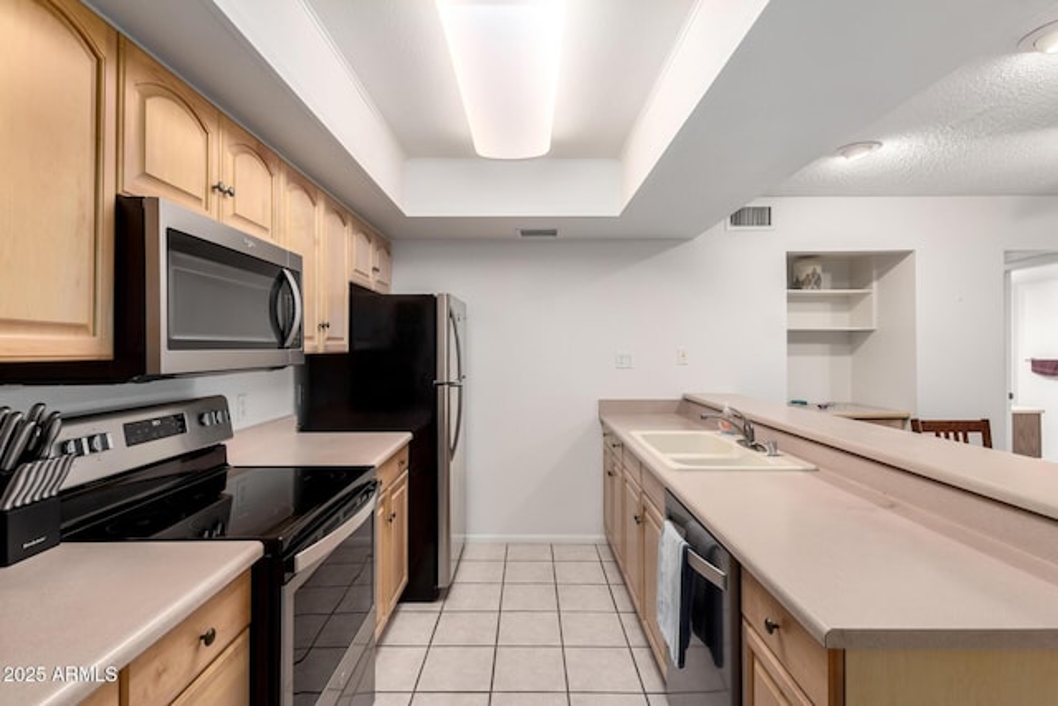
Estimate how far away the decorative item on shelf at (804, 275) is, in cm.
358.0
